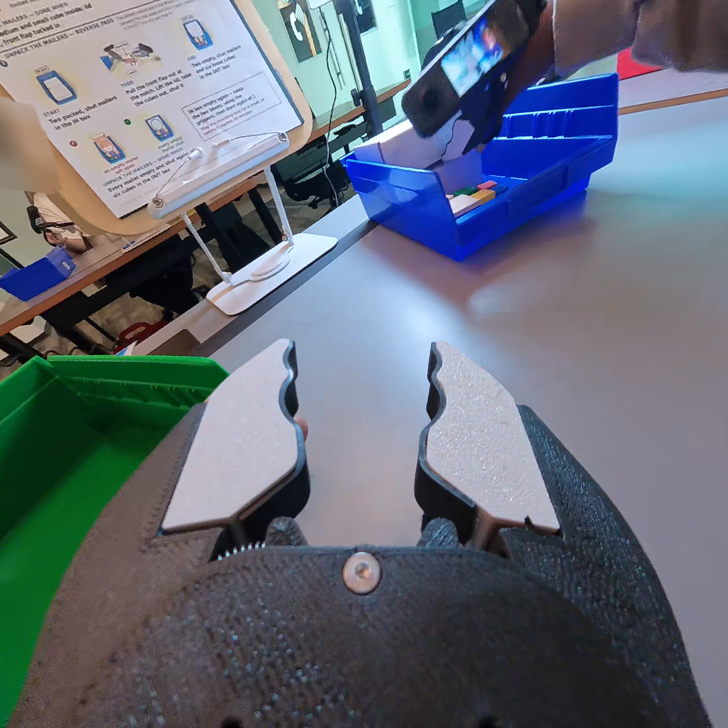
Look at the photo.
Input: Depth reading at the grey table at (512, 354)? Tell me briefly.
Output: The depth is 24.0 centimeters.
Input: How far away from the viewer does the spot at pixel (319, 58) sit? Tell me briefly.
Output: The depth is 415.7 centimeters.
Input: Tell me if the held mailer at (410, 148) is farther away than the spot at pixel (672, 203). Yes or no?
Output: yes
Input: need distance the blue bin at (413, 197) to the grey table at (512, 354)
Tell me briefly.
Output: roughly 22.2 centimeters
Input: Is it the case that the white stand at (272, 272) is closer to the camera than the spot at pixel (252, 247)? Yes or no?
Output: yes
